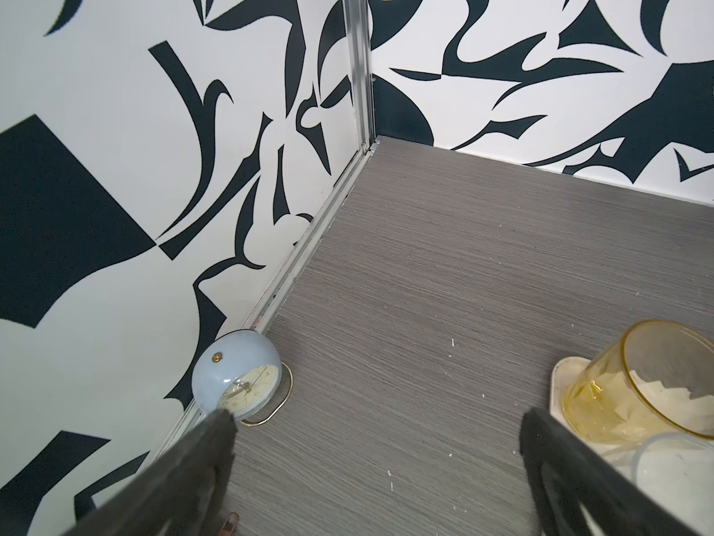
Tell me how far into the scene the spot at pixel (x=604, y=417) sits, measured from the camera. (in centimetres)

~26.3 centimetres.

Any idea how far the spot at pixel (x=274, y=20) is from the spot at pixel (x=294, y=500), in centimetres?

~51.0 centimetres.

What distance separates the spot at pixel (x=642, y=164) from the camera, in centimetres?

~47.8 centimetres.

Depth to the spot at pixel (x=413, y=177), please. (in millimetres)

~565 millimetres.

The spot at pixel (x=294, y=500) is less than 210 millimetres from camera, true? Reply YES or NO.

NO.

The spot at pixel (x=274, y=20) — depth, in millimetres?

~364 millimetres.

